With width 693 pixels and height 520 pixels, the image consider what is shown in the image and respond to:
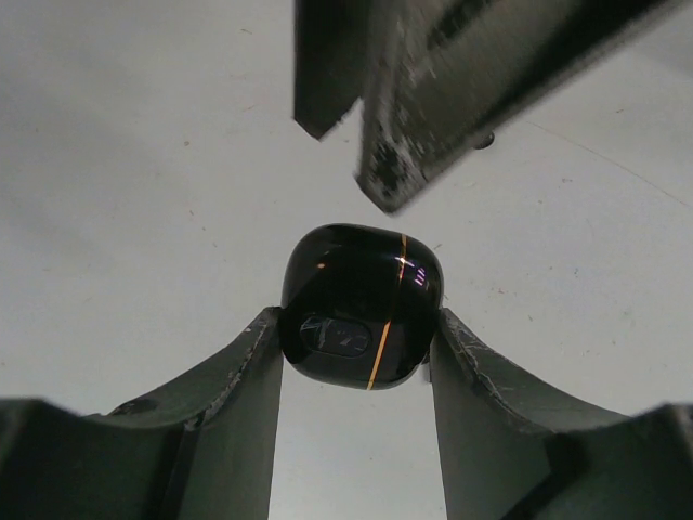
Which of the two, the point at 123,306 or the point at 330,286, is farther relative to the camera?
the point at 123,306

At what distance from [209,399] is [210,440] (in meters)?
0.011

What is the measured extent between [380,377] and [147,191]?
30.2 cm

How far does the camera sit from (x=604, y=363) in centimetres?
32.2

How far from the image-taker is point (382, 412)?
0.330 m

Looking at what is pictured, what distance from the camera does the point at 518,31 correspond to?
0.089 m

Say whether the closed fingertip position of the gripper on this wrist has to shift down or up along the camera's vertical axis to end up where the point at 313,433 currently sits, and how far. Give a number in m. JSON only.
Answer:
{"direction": "down", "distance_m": 0.104}

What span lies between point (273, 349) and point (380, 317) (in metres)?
0.029

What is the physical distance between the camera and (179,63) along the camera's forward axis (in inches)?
15.07

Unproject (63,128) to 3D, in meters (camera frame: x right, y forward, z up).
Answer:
(-0.227, 0.383, 0.106)

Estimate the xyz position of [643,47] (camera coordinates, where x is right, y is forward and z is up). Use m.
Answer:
(0.235, 0.354, 0.168)

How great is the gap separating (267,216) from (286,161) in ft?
0.147

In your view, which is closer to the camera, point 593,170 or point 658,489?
point 658,489

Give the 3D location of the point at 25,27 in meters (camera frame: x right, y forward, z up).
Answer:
(-0.268, 0.399, 0.194)

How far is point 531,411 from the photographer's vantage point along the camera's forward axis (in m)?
0.072

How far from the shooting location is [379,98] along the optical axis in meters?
0.091

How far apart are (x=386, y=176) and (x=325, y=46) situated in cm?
6.9

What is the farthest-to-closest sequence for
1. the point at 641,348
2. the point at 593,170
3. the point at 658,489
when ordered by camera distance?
1. the point at 593,170
2. the point at 641,348
3. the point at 658,489

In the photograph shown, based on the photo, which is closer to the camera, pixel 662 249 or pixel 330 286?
pixel 330 286

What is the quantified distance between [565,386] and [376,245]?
26.6cm

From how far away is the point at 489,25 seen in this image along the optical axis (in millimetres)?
87

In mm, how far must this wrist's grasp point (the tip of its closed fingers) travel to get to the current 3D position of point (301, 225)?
214

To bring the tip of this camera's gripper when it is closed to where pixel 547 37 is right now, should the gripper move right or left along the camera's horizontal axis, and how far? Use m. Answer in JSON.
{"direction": "right", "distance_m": 0.035}

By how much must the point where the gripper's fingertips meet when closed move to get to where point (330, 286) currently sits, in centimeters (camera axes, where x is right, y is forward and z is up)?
(-0.9, -2.7, 1.2)

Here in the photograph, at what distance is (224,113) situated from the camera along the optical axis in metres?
0.373

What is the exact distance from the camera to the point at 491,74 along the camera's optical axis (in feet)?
0.303

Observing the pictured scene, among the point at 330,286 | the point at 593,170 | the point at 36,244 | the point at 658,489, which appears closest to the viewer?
the point at 658,489
